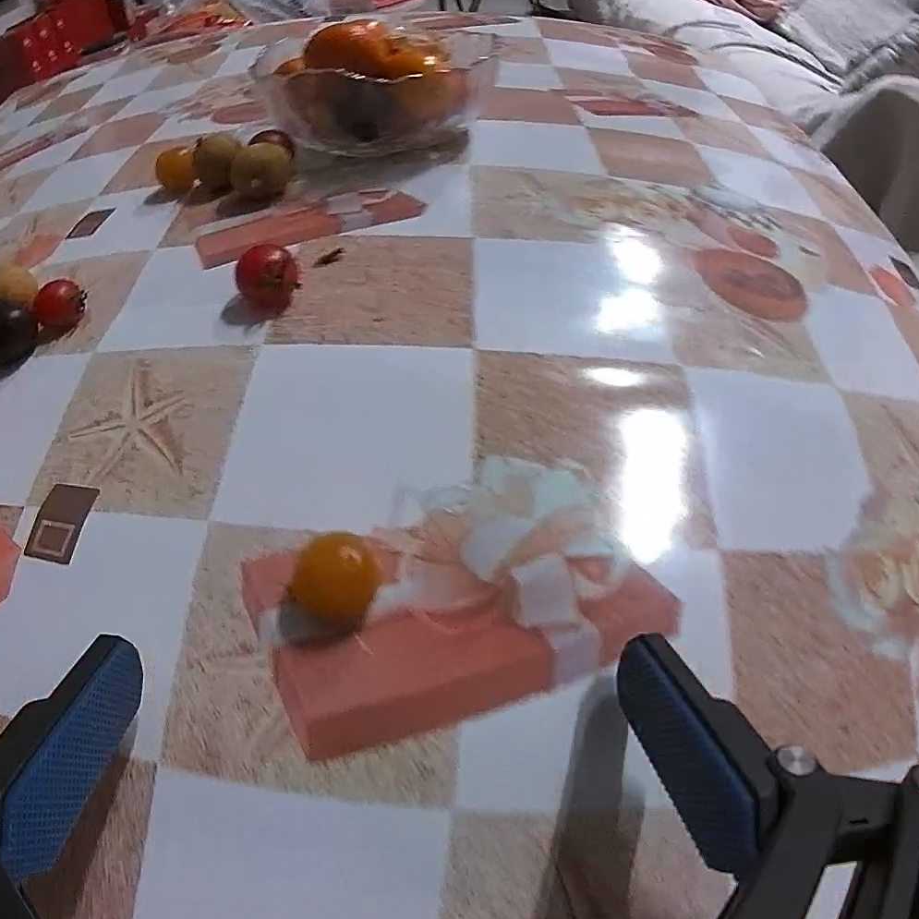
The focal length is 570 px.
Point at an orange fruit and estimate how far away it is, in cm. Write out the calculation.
Location: (337, 575)
Endpoints: (296, 559), (375, 592)
Span in the image = sqrt((375 - 296)^2 + (592 - 559)^2) = 86 px
Actual span ≈ 1.8 cm
Depth = focal length * actual span / span in the image = 570 * 1.8 / 86 = 11.9 cm
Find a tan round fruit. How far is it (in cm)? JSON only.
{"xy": [260, 171], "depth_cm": 21.4}
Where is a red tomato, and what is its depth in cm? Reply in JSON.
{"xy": [265, 275], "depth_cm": 17.3}
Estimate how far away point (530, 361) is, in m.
0.164
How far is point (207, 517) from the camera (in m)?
0.144
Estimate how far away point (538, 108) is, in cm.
27.2
